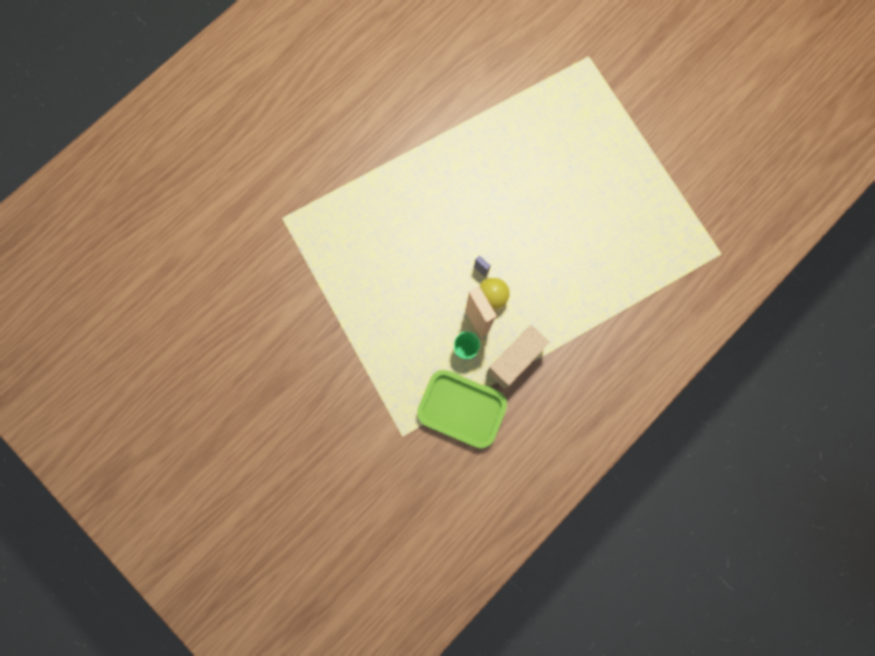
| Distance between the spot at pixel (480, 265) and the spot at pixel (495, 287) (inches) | 2.0 |
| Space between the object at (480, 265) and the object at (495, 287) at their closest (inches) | 0.4 |
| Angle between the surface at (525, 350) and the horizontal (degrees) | 0 |
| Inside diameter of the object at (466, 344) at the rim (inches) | 1.6 |
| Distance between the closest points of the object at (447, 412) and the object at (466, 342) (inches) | 1.1 |
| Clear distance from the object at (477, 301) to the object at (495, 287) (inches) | 0.3 |
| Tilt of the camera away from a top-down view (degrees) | 10 |
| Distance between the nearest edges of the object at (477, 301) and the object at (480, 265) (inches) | 2.2 |
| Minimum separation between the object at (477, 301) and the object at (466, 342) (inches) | 0.4 |
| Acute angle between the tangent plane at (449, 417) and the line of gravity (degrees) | 90 |
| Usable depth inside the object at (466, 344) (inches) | 1.8 |
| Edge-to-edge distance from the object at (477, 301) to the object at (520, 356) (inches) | 1.7 |
